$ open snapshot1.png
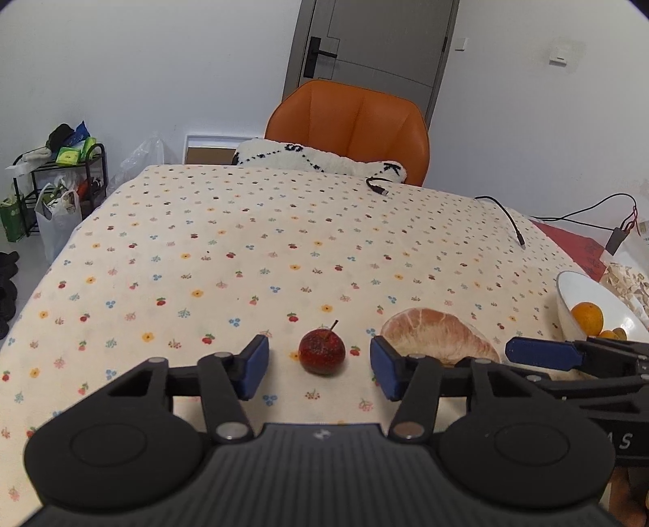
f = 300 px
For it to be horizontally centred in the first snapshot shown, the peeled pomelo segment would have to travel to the left.
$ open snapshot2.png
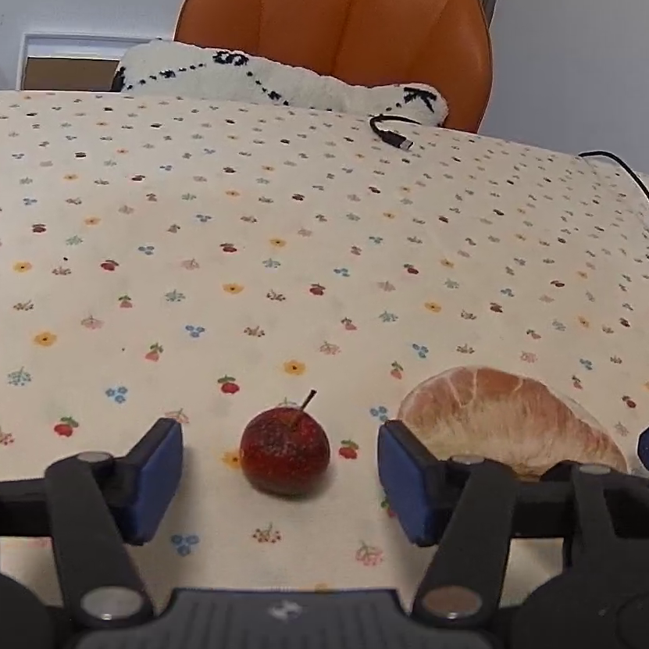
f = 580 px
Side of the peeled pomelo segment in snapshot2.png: right.
